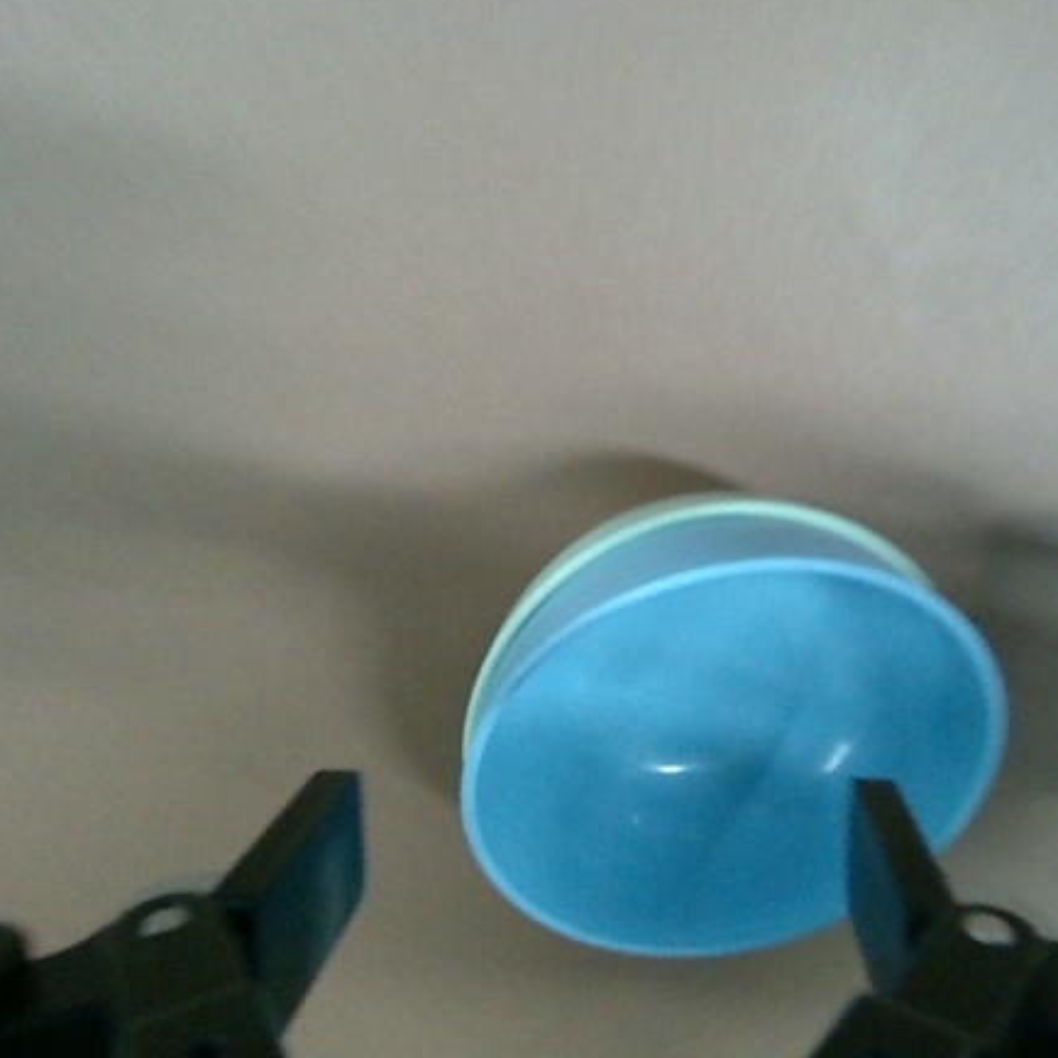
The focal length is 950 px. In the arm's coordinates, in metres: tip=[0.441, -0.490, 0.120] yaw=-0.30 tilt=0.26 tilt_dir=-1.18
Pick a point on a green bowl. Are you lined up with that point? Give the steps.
Green bowl: pixel (609, 563)
Going straight down, the gripper lands at: (560, 579)
Gap right in the picture ≈ 0.007 m
Gap up in the picture ≈ 0.031 m
Picture right, in the arm's axes = (cos(yaw), sin(yaw)) = (cos(-0.30), sin(-0.30)) = (0.955, -0.296)
Picture up, in the arm's axes = (-sin(yaw), cos(yaw)) = (0.296, 0.955)
Move = gap right · picture right + gap up · picture up = 0.007 · (0.955, -0.296) + 0.031 · (0.296, 0.955) = (0.016, 0.028) m
Goal = tip + move = (0.441, -0.490) + (0.016, 0.028) = (0.457, -0.462) m
Distance to move = √(0.016² + 0.028²) = 0.032 m
Lined up (within 0.02 m)? 0.032 ≥ 0.02, so no
